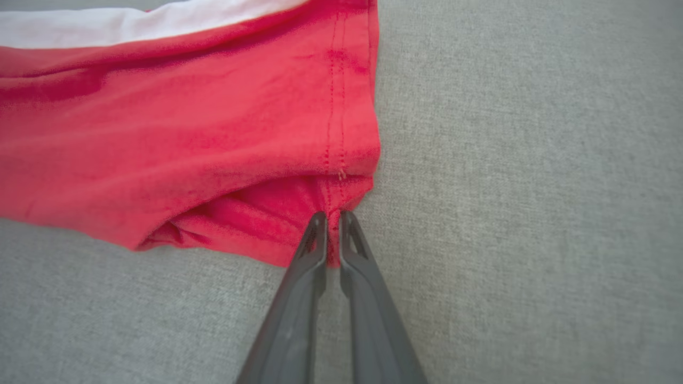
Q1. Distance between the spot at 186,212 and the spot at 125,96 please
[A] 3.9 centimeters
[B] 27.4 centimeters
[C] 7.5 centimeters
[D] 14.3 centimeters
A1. C

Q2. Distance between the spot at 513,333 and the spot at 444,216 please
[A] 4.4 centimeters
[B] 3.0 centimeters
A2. A

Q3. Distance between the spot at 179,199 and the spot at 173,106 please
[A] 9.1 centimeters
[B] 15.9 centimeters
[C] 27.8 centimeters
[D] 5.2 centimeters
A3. D

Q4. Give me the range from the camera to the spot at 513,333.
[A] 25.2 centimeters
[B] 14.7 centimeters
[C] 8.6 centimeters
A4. C

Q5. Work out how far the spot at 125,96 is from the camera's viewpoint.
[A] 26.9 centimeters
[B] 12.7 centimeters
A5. B

